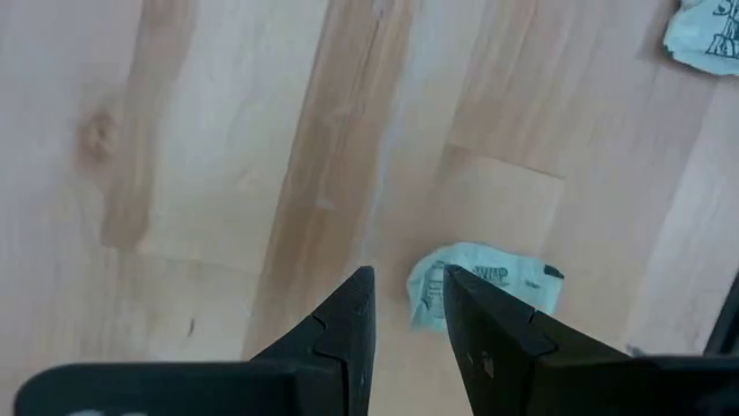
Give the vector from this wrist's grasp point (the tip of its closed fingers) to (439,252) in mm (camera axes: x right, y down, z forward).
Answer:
(13, -5, 18)

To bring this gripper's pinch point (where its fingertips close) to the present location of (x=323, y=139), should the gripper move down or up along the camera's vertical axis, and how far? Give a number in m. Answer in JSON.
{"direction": "up", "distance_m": 0.041}

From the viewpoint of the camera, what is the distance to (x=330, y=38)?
109 millimetres

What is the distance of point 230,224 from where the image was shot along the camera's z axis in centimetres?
11.4

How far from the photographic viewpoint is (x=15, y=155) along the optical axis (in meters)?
0.101

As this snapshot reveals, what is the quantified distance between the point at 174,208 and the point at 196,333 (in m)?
0.041

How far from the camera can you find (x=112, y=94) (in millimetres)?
102

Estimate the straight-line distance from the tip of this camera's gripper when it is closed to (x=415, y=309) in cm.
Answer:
2.6

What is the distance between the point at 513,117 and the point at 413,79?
0.117 feet

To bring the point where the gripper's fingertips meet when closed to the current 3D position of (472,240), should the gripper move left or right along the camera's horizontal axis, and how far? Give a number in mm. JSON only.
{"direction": "right", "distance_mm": 24}

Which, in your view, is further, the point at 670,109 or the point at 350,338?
the point at 670,109

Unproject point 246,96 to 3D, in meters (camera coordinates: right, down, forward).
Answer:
(-0.037, -0.034, 0.108)

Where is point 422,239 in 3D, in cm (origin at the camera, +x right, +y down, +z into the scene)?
(1.7, 0.9, 12.6)

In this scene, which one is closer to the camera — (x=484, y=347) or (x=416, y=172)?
(x=484, y=347)

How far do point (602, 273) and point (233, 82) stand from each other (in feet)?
0.473

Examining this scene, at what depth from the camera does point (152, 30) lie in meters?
0.101

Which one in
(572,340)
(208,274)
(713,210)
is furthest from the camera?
(713,210)

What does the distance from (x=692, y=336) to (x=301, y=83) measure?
7.21 inches

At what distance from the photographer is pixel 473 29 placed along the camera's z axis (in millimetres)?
115

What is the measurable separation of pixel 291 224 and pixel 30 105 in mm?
76

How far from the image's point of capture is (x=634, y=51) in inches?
4.93

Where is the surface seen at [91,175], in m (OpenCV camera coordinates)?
(-0.080, -0.010, 0.105)

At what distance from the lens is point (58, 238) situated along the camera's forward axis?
0.107m

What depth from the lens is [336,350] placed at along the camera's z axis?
2.39 inches

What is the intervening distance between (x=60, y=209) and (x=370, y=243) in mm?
91

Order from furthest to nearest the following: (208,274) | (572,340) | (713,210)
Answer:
(713,210)
(208,274)
(572,340)
